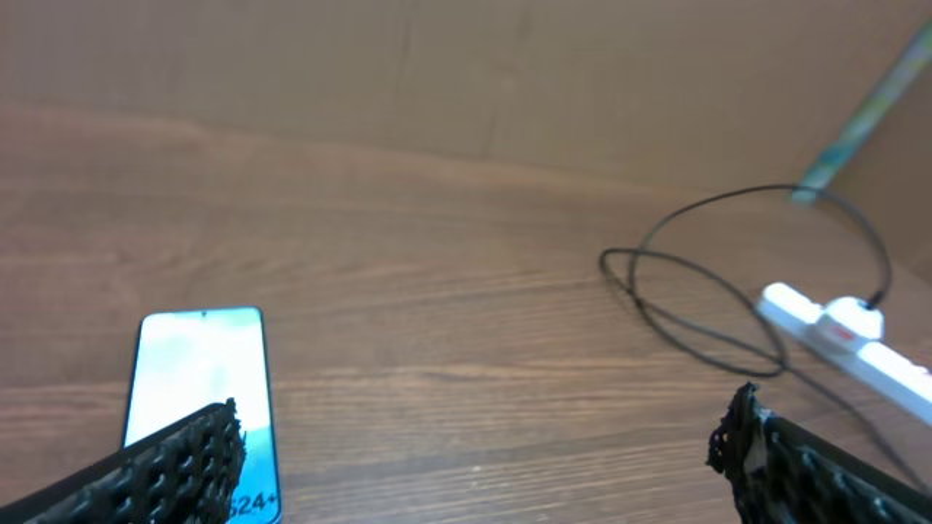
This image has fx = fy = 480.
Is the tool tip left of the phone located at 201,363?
no
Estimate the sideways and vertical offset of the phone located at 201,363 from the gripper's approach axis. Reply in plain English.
Aligning the claw with the phone located at 201,363 in the gripper frame takes 6.5 in left and 4.5 in down.
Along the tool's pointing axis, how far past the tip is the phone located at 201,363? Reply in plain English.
Along the gripper's pointing direction, the phone located at 201,363 lies ahead of the fingertips by 6.5 in.
